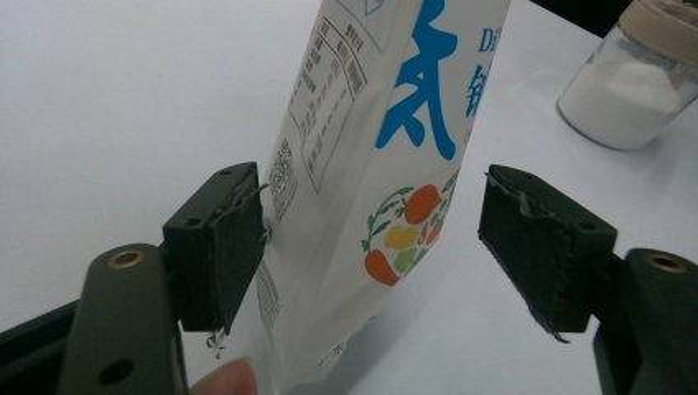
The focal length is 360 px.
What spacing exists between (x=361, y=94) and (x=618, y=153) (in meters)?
0.30

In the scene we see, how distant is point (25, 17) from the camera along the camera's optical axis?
9.55 inches

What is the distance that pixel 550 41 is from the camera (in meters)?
0.43

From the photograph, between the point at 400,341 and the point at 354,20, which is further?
the point at 400,341

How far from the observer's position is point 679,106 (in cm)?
26.1

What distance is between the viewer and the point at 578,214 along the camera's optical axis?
0.254 ft

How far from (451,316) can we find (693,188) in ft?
0.86

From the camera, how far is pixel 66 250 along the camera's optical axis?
0.487 ft

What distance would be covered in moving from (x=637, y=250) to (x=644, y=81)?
10.15 inches

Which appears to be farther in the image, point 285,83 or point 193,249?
point 285,83

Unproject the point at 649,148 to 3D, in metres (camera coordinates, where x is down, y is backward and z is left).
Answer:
(-0.043, -0.308, -0.261)

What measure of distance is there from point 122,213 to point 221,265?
0.12 meters

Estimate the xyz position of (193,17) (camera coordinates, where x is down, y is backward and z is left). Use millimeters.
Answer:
(-148, -290, 127)

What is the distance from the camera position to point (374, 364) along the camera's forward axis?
0.14m

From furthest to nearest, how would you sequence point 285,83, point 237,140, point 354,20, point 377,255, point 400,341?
point 285,83
point 237,140
point 400,341
point 377,255
point 354,20

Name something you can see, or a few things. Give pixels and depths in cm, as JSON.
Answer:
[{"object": "pouch", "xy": [371, 165], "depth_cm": 8.5}]

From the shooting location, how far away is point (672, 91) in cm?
25.1

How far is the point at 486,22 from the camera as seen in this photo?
8.4 cm
